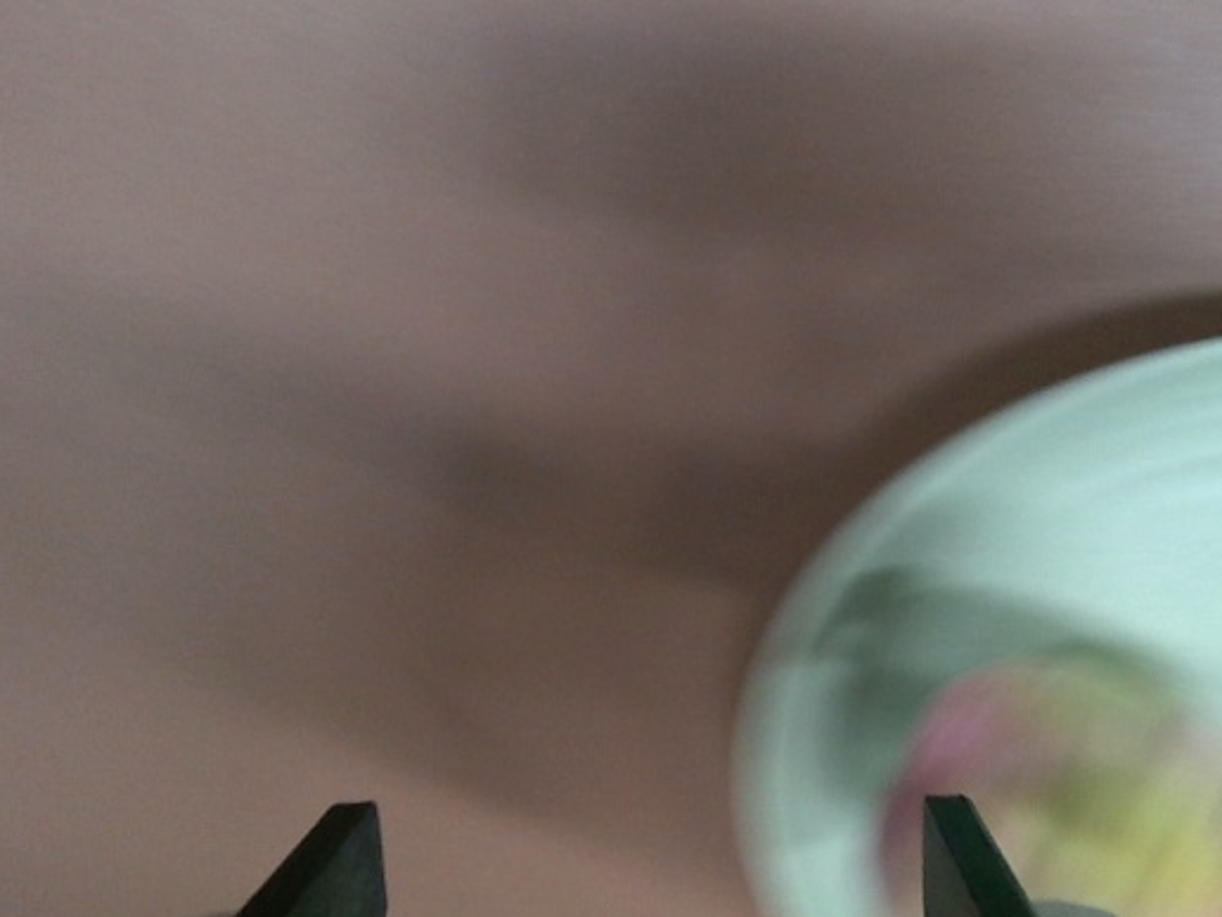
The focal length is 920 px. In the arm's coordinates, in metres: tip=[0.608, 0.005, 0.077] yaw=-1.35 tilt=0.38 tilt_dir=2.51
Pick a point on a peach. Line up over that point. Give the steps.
Peach: at (1088, 823)
Spot straight below the gripper: (752, 617)
Offset right in the image ≈ 0.076 m
Offset up in the image ≈ -0.007 m
Image right, in the arm's axes = (cos(yaw), sin(yaw)) = (cos(-1.35), sin(-1.35)) = (0.219, -0.976)
Image up, in the arm's axes = (-sin(yaw), cos(yaw)) = (0.976, 0.219)
Move = offset right · image right + offset up · image up = 0.076 · (0.219, -0.976) + (-0.007) · (0.976, 0.219) = (0.010, -0.076) m
Target = tip + move = (0.608, 0.005) + (0.010, -0.076) = (0.618, -0.071) m
Distance to move = √(0.010² + (-0.076)²) = 0.077 m
Lined up before moving (within 0.02 m)? 0.077 ≥ 0.02, so no
